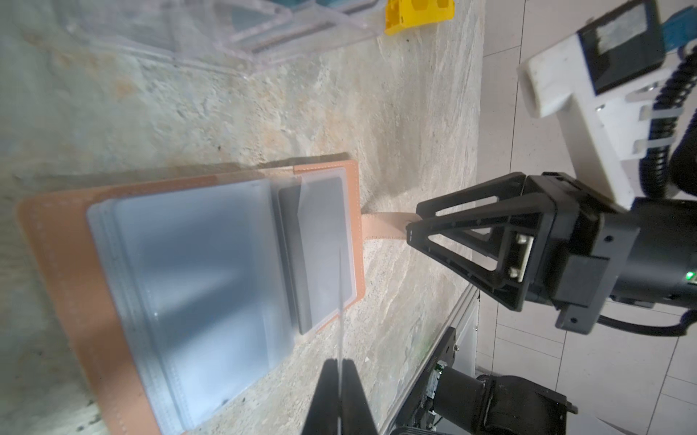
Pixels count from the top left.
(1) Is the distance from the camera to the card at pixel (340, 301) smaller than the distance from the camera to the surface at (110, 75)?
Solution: no
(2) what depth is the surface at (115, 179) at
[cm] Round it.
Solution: 9cm
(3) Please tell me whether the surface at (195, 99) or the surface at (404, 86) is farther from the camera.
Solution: the surface at (404, 86)
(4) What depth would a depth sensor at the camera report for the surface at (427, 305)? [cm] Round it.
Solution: 34cm
